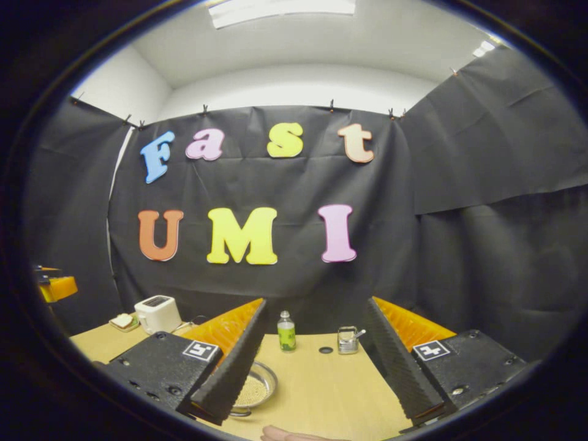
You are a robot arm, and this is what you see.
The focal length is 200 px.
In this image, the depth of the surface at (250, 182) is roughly 100 centimetres.
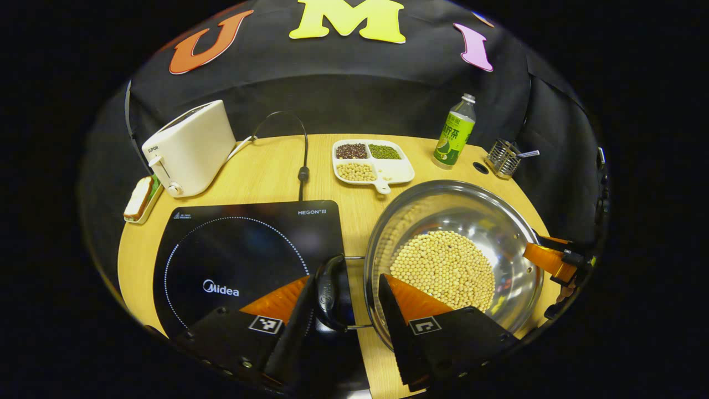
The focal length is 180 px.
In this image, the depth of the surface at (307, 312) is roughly 10 centimetres.
